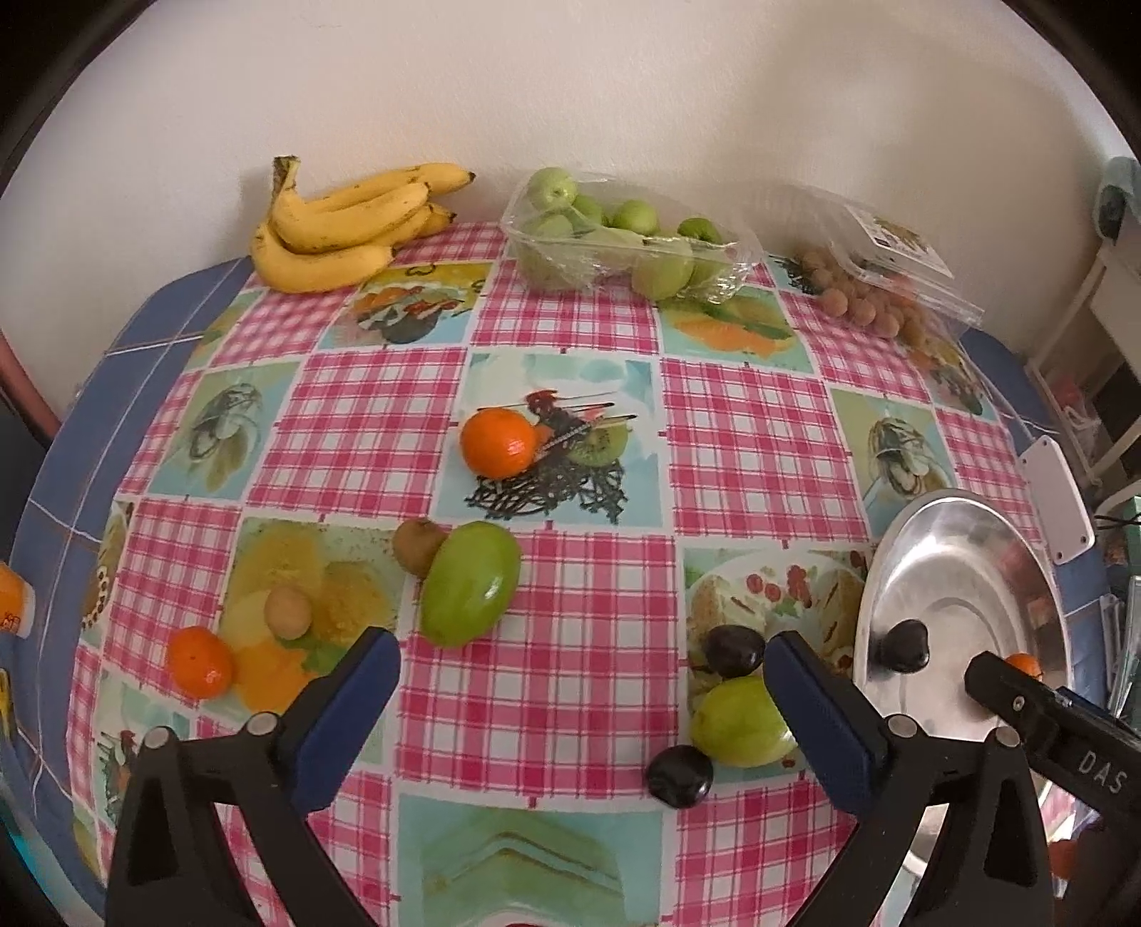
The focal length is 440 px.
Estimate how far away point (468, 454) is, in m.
0.20
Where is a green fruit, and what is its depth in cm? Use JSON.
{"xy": [739, 725], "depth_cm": 14.1}
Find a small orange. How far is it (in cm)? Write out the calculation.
Position in the image: (497, 439)
Opposite edges: (461, 443), (538, 443)
Size in the image = 538 - 461 = 77 px
Physical size ~ 3.7 cm
Depth = focal length * physical size / size in the image = 440 * 3.7 / 77 = 21.1 cm
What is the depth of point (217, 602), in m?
0.18
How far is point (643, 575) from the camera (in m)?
0.20
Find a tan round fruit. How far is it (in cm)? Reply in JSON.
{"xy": [287, 606], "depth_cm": 16.4}
